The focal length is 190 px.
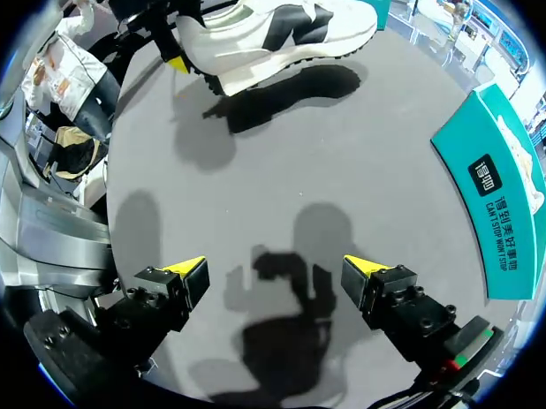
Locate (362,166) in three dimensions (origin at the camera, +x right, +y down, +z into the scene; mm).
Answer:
(125, -52, 236)

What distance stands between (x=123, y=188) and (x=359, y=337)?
0.460 meters

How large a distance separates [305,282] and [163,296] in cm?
17.9

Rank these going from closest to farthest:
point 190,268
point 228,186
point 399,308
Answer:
point 399,308 < point 190,268 < point 228,186

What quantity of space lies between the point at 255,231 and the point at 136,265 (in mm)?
216

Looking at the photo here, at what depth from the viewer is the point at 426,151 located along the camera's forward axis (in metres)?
0.228

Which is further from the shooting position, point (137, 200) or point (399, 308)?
point (137, 200)

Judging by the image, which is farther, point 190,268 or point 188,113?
point 188,113

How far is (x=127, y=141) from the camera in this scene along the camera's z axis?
0.309 m

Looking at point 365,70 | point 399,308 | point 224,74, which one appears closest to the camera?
point 399,308

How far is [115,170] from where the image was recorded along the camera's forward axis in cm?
29.4

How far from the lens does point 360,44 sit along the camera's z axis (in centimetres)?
16.3

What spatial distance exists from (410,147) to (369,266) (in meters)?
0.248

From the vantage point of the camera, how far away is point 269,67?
17.8 cm

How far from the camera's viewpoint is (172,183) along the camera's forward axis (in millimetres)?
265

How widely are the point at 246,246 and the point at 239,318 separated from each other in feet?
0.322

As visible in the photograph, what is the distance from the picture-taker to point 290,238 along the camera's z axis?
22.6 cm

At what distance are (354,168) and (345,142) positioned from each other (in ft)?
0.138

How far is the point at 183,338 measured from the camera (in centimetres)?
20.2

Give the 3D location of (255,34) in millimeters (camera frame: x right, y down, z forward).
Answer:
(-20, -183, 139)

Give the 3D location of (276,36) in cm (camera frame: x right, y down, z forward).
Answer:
(0.4, -18.5, 14.6)

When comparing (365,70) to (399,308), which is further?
(365,70)

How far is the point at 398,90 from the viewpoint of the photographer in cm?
26.3
